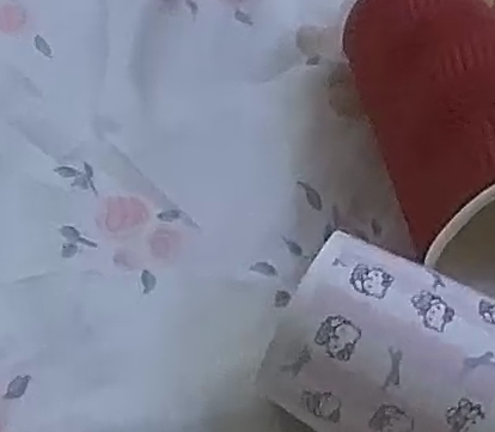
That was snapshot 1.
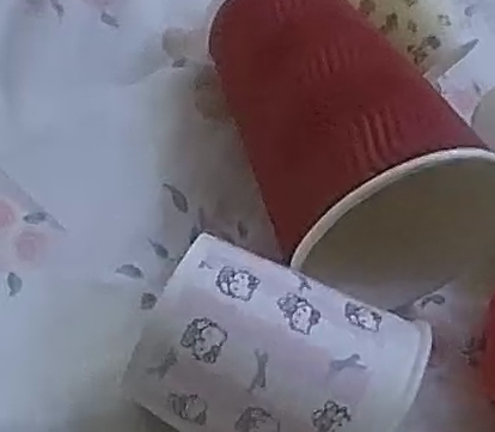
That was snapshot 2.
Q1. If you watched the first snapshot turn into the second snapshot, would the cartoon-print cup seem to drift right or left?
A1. left

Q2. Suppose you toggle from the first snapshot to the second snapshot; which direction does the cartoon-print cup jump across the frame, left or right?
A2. left

